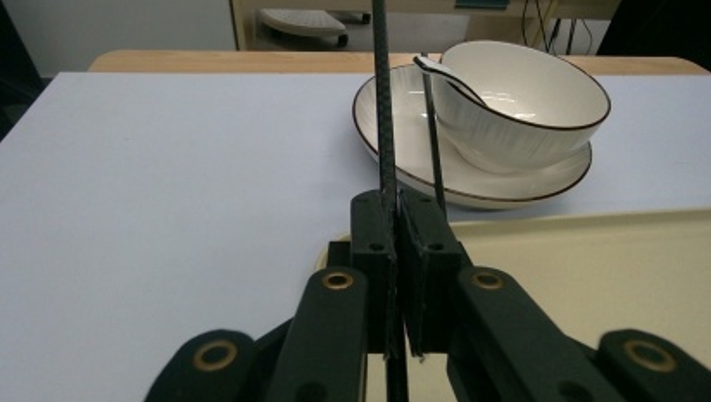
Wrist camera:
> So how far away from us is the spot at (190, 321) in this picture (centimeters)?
roughly 19.0 cm
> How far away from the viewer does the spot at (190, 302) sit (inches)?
roughly 7.8 in
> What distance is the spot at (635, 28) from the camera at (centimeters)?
roughly 116.4 cm
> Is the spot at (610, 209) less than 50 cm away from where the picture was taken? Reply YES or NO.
YES
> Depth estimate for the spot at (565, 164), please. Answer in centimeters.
roughly 26.6 cm
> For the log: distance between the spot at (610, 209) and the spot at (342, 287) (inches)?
roughly 11.1 in
